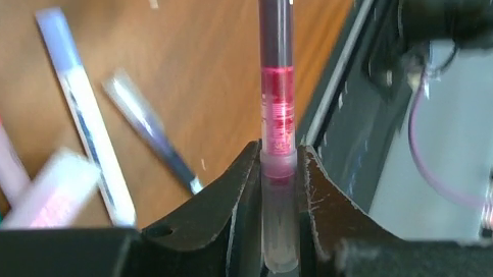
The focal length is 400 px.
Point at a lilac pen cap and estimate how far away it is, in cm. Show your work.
Pixel: (53, 24)
Edge pixels: (47, 9), (69, 70)
Apparent size = √((69 − 47)² + (70 − 9)²) = 65 px
True size ≈ 3.1 cm
Distance = focal length × true size ÷ apparent size = 400 × 3.1 ÷ 65 = 19.1 cm
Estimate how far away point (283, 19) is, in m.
0.105
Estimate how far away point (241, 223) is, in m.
0.080
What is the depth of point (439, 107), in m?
0.587
